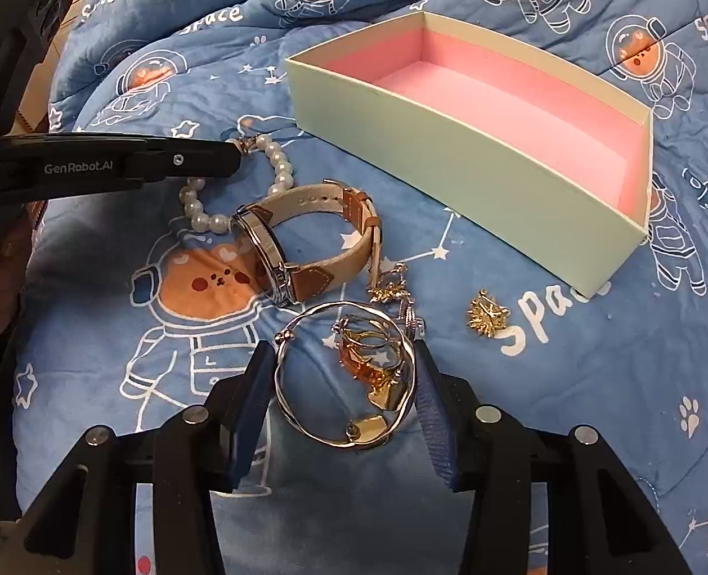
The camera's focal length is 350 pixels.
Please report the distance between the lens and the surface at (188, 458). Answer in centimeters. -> Maybe 6.2 cm.
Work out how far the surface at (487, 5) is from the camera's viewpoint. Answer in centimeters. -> About 22.9 cm from the camera.
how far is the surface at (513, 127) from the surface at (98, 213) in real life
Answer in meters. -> About 0.275 m, straight-line.
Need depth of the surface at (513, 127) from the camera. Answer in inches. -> 7.9 in, roughly.
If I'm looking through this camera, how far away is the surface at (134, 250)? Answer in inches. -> That's 6.0 in.
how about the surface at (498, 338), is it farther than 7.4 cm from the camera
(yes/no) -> yes
